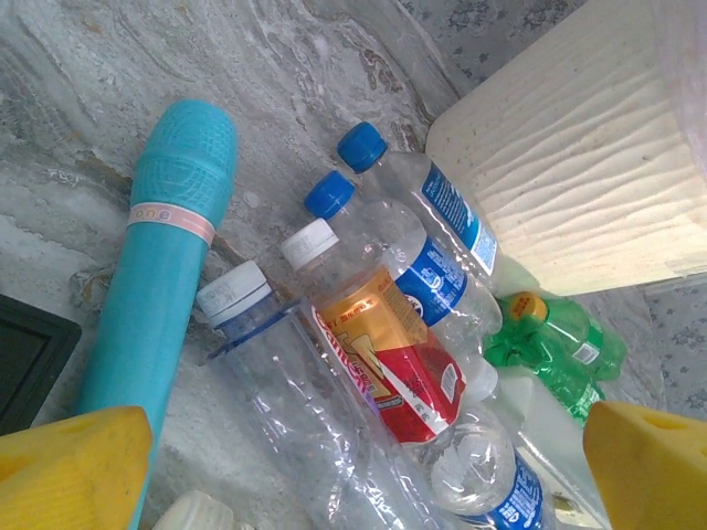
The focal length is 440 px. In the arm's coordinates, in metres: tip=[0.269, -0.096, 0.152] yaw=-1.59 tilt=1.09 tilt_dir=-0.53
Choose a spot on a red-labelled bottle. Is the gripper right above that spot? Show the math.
Red-labelled bottle: pixel (386, 364)
Going straight down, the gripper lands at: (145, 447)
Error right in the picture ~ 0.094 m
Error up in the picture ~ 0.042 m
Picture right, in the arm's axes = (cos(yaw), sin(yaw)) = (cos(-1.59), sin(-1.59)) = (-0.019, -1.000)
Picture up, in the arm's axes = (-sin(yaw), cos(yaw)) = (1.000, -0.019)
Move = error right * picture right + error up * picture up = 0.094 * (-0.019, -1.000) + 0.042 * (1.000, -0.019) = (0.040, -0.095) m
New position = tip + move = (0.269, -0.096) + (0.040, -0.095) = (0.309, -0.191) m
Length of the move = sqrt(0.040**2 + (-0.095)**2) = 0.103 m
Lined up (within 0.02 m)? 0.103 >= 0.02, so no
